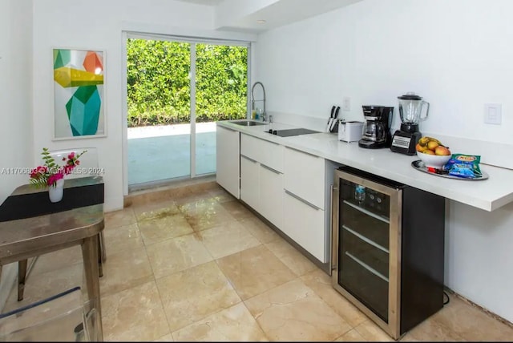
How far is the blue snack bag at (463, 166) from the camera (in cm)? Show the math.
Edge pixels: (444, 166), (480, 170)
Actual span ~ 18.2 cm
Apparent span = sqrt((480 - 444)**2 + (170 - 166)**2) = 36 px
Focal length ~ 310 px
Distance = focal length * actual span / apparent span = 310 * 18.2 / 36 = 156.7 cm
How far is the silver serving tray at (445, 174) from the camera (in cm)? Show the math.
Edge pixels: (411, 165), (488, 178)
Actual span ~ 40.8 cm
Apparent span = sqrt((488 - 411)**2 + (178 - 165)**2) = 78 px
Distance = focal length * actual span / apparent span = 310 * 40.8 / 78 = 162.2 cm
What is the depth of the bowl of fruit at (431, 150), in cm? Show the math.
Edge pixels: (417, 142), (446, 163)
Actual span ~ 19.5 cm
Apparent span = sqrt((446 - 417)**2 + (163 - 142)**2) = 36 px
Distance = focal length * actual span / apparent span = 310 * 19.5 / 36 = 167.9 cm
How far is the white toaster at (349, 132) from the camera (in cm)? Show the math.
Edge pixels: (337, 131), (363, 131)
Actual span ~ 20.3 cm
Apparent span = 363 - 337 = 26 px
Distance = focal length * actual span / apparent span = 310 * 20.3 / 26 = 242.0 cm
